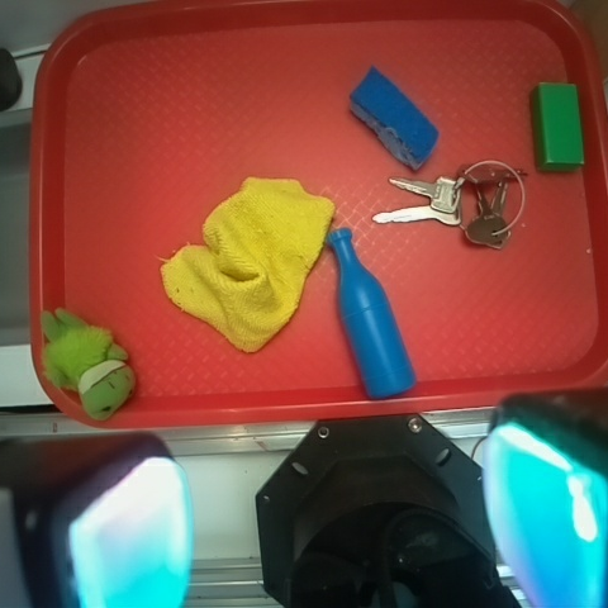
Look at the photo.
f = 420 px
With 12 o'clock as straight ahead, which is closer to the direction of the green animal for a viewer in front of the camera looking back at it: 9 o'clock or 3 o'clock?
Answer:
3 o'clock
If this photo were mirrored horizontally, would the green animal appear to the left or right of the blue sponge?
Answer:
right
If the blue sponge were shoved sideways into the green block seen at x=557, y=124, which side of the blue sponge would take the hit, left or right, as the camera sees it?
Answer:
right
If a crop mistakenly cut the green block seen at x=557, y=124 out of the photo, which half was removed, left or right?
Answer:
right
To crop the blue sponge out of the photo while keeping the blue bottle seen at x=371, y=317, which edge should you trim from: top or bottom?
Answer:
top
